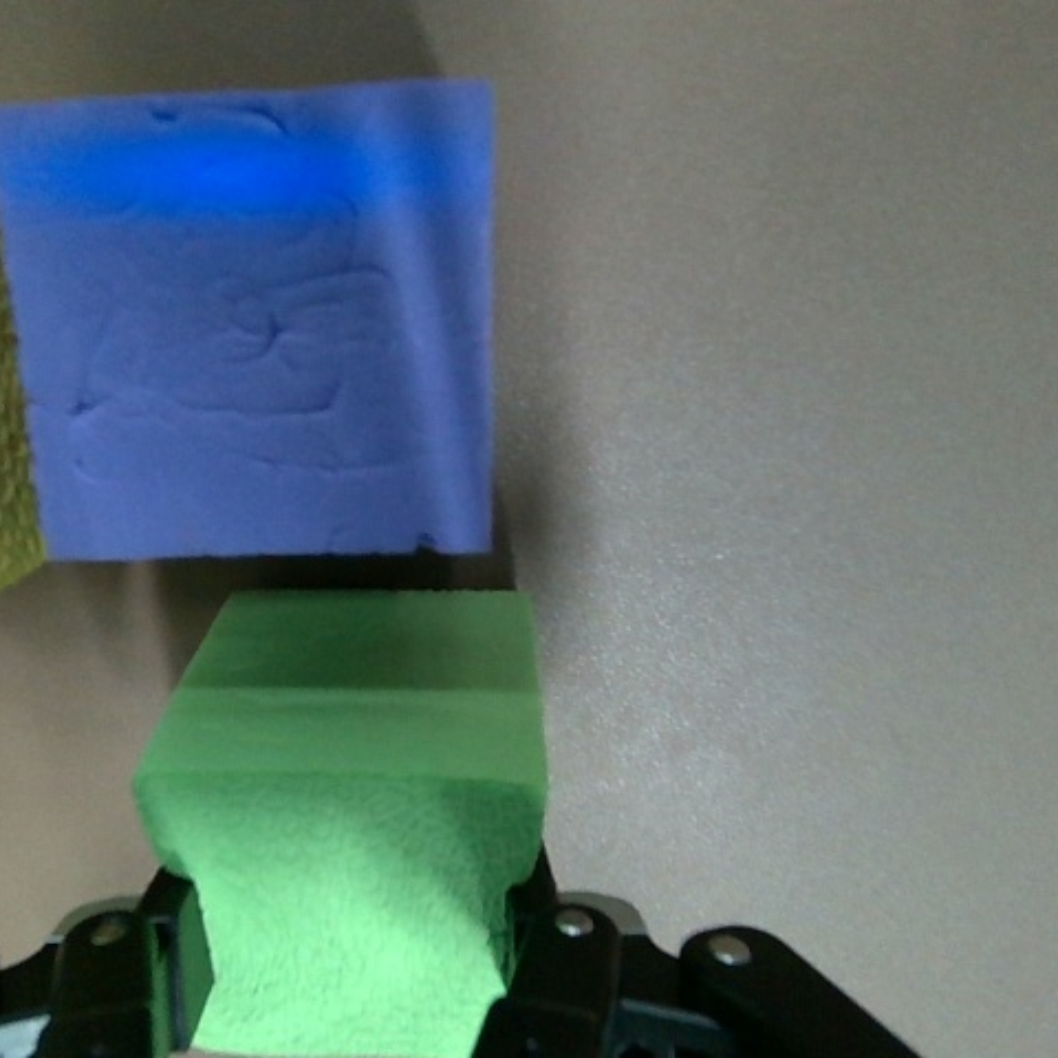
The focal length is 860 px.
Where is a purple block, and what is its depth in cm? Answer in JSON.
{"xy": [250, 274], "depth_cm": 10.5}
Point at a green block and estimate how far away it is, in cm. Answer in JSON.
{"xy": [342, 772], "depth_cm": 11.8}
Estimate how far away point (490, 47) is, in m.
0.151
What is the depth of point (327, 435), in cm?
11.0
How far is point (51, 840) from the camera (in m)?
0.202
